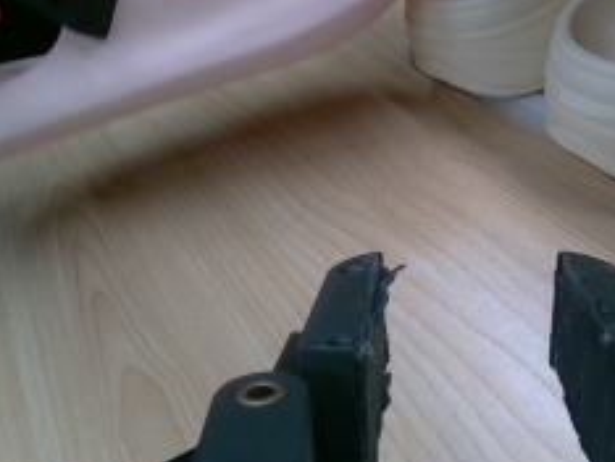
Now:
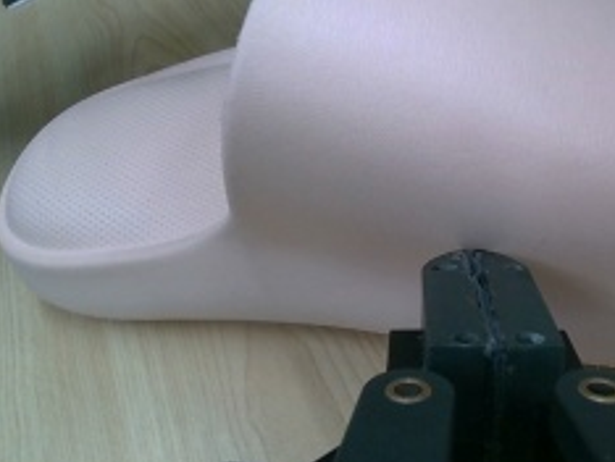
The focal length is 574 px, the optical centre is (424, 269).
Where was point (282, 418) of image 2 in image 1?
[143, 432]
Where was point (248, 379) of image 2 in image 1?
[122, 412]
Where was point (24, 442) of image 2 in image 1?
out of view
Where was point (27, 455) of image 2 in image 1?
out of view
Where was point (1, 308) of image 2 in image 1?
out of view
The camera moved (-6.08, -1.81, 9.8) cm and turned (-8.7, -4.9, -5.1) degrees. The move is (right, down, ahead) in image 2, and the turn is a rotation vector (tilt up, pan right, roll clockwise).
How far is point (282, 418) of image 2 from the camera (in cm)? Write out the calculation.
In image 1: (143, 432)
Lens distortion: small
Corrected for the turn = (143, 432) rotated by (8.7, 4.9, 5.1) degrees = (199, 315)
Parallax in y = 315 - 418 = -103 px
Pixels from centre = 315 - 269 = 46 px
Depth = (focal length · move down - pixels from centre · move ahead) / parallax = (574 · (-1.81) - 46 · 9.8) / (-103) = (-1038.94 - 450.8) / (-103) = -1489.74 / (-103) = 14.5 cm
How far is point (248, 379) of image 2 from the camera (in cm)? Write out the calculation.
In image 1: (122, 412)
Lens distortion: small
Corrected for the turn = (122, 412) rotated by (8.7, 4.9, 5.1) degrees = (181, 295)
Parallax in y = 295 - 379 = -84 px
Pixels from centre = 295 - 269 = 26 px
Depth = (focal length · move down - pixels from centre · move ahead) / parallax = (574 · (-1.81) - 26 · 9.8) / (-84) = (-1038.94 - 254.8) / (-84) = -1293.74 / (-84) = 15.4 cm
